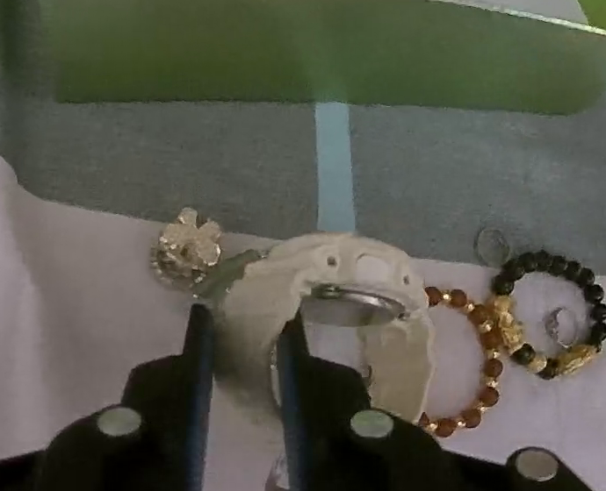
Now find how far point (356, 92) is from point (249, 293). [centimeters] 12.2cm or so.
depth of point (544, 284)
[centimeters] Somewhere near 23.5cm.
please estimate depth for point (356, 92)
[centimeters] Depth: 22.1cm.
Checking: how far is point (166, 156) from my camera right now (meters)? The camera is 0.196m from point (166, 156).
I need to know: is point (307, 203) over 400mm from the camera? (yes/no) no
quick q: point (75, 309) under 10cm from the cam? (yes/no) no
